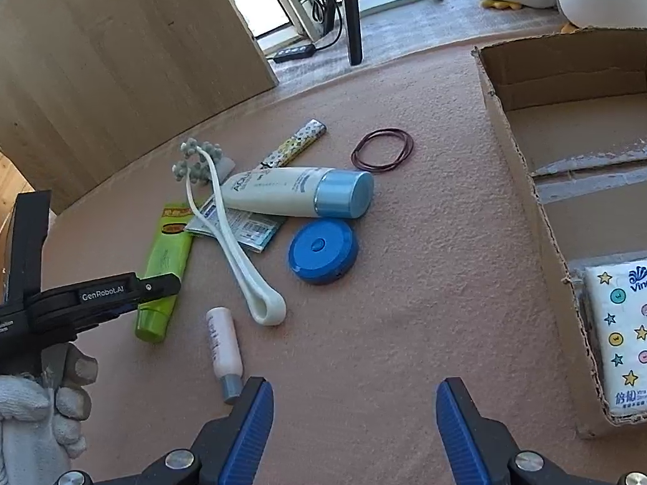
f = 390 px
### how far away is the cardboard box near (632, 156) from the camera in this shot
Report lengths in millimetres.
210 mm

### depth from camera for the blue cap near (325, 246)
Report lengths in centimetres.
26.4 cm

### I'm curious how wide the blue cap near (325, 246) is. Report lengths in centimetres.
4.9 cm

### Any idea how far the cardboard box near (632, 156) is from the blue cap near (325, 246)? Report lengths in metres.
0.235 m

